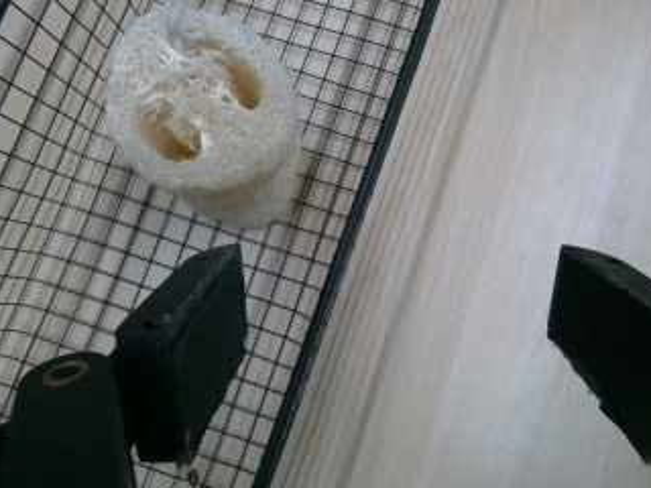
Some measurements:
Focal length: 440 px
1. Range to point column 90, row 251 in millimetres? Tell me briefly.
About 231 millimetres.
2. Range to point column 625, row 352 in millimetres? Tell me briefly.
About 72 millimetres.
3. Range to point column 499, row 334 in millimetres? Tell me briefly.
About 208 millimetres.
4. Range to point column 391, row 385 in millimetres? Tell me briefly.
About 210 millimetres.
5. Range to point column 291, row 127 in millimetres? Tell me briefly.
About 159 millimetres.
